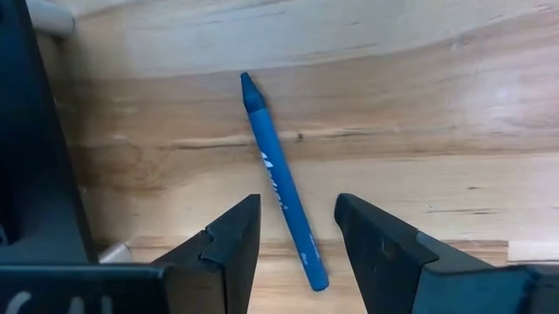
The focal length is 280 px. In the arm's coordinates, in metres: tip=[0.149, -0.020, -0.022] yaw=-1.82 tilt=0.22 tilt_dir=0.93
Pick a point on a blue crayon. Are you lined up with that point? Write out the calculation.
Blue crayon: pixel (278, 179)
Spot straight below the gripper: (307, 208)
Error right in the image ≈ -0.010 m
Error up in the image ≈ 0.013 m
Image right, in the arm's axes = (cos(yaw), sin(yaw)) = (cos(-1.82), sin(-1.82)) = (-0.247, -0.969)
Image up, in the arm's axes = (-sin(yaw), cos(yaw)) = (0.969, -0.247)
Move = error right · image right + error up · image up = -0.010 · (-0.247, -0.969) + 0.013 · (0.969, -0.247) = (0.015, 0.006) m
New position = tip + move = (0.149, -0.020) + (0.015, 0.006) = (0.164, -0.014) m
Length of the move = √(0.015² + 0.006²) = 0.016 m
Lined up (within 0.02 m)? 0.016 < 0.02, so yes
